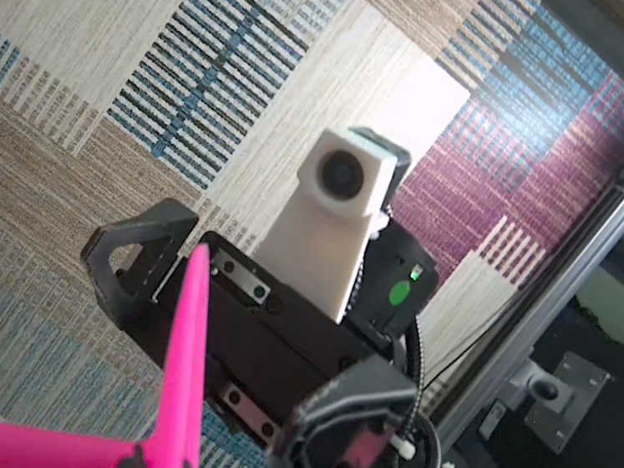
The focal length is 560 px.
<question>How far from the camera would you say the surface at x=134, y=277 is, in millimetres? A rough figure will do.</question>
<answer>That's 269 millimeters.</answer>
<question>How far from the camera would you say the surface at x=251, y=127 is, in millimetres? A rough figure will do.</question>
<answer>That's 715 millimeters.</answer>
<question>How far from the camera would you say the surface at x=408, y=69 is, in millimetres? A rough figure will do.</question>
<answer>That's 752 millimeters.</answer>
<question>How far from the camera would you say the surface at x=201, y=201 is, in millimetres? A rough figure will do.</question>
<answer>That's 721 millimeters.</answer>
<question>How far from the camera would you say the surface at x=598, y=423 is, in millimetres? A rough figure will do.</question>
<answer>That's 821 millimeters.</answer>
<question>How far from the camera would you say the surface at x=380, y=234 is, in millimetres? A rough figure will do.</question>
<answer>That's 354 millimeters.</answer>
